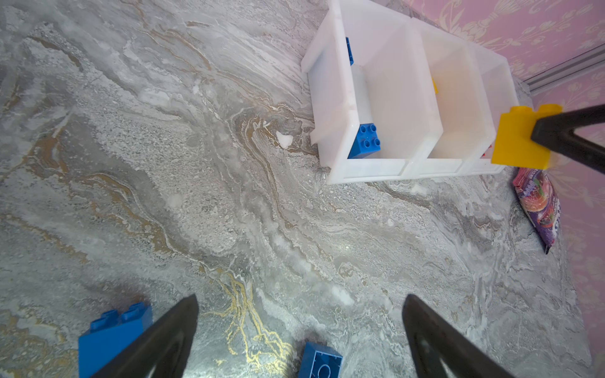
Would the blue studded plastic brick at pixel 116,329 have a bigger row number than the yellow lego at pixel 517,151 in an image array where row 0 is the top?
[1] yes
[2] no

[1] yes

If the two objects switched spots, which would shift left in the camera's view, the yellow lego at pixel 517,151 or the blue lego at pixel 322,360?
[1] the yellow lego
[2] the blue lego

[1] the yellow lego

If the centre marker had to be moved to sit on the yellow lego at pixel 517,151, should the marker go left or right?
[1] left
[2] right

[2] right

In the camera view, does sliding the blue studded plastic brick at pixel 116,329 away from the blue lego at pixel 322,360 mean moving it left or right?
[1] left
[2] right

[1] left

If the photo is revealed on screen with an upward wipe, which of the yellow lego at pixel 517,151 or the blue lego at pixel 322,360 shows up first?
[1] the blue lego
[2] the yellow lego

[1] the blue lego

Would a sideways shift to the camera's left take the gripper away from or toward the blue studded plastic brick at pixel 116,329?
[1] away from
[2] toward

[2] toward

